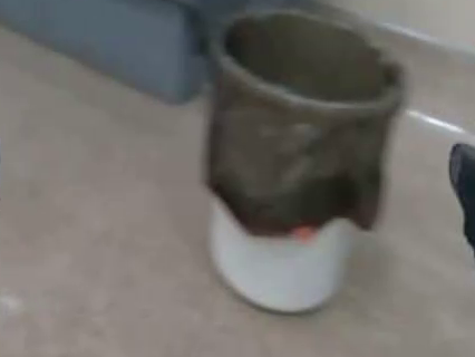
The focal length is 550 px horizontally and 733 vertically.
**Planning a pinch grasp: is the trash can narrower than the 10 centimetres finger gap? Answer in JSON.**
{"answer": false}

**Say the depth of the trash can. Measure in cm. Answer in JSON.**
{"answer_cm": 64.5}

